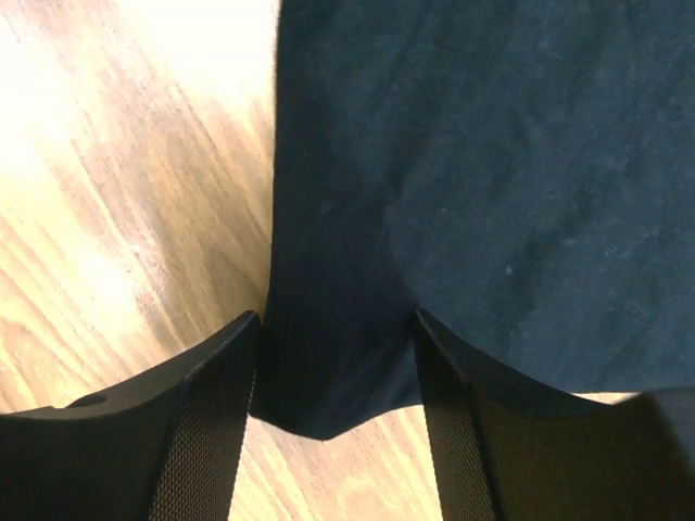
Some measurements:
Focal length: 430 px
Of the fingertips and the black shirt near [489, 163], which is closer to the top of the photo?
The black shirt near [489, 163]
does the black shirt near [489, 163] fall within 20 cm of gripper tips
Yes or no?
Yes
